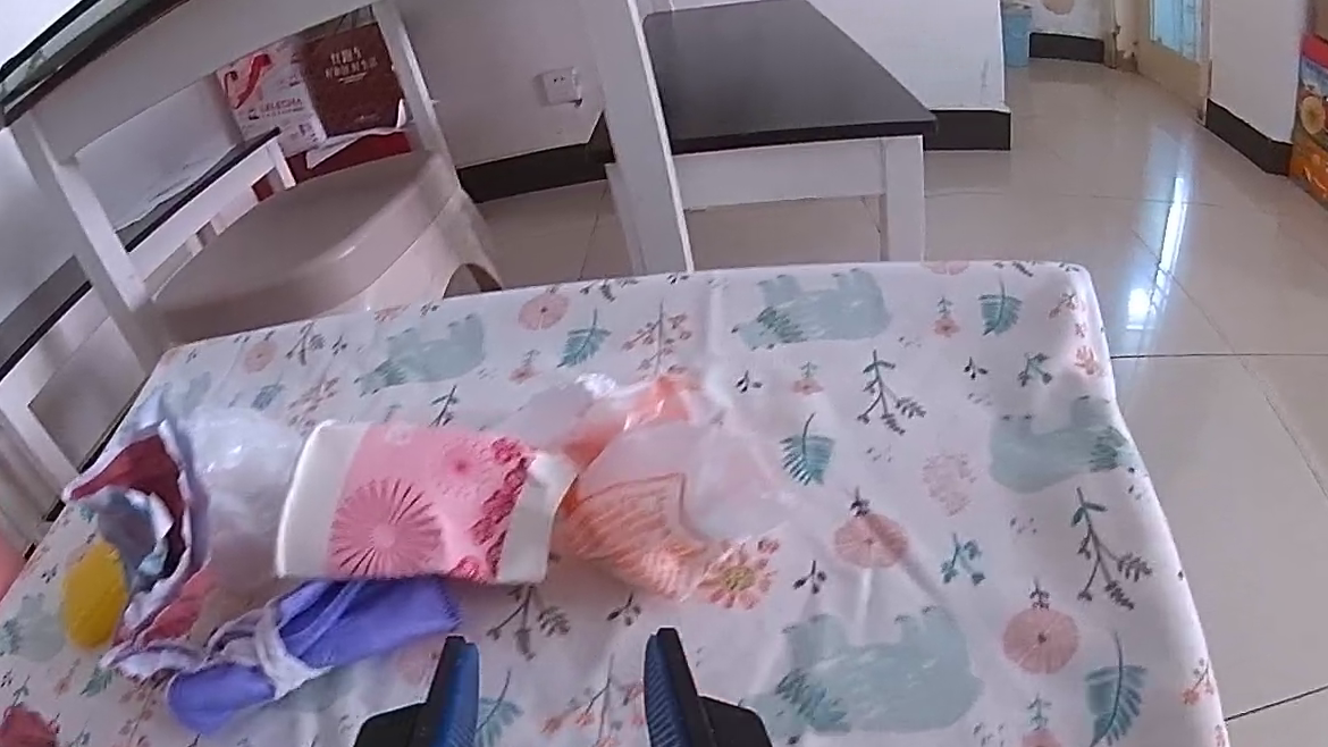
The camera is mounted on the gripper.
(1) To pick up the pink wrapper located at (420, 513), how wide is it across? Answer in a sentence.
Solution: The breadth of the pink wrapper located at (420, 513) is about 1.8 inches.
(2) What's the distance from my viewpoint to the purple wrapper located at (319, 639)? Answer in a sentence.
Solution: The purple wrapper located at (319, 639) lies at roughly 7.9 inches from the camera.
(3) From where this photo was taken, how far away is the orange bag located at (657, 508)? Answer in a sentence.
Solution: The orange bag located at (657, 508) sits 7.0 inches from the camera.
(4) What's the distance to the pink wrapper located at (420, 513) from the camera position? Answer in a sentence.
Solution: The pink wrapper located at (420, 513) has a depth from the camera of 7.8 inches.
(5) How much distance lies between the pink wrapper located at (420, 513) and the orange bag located at (657, 508), point to point? Answer in a sentence.
Solution: The pink wrapper located at (420, 513) and the orange bag located at (657, 508) are 2.7 inches apart.
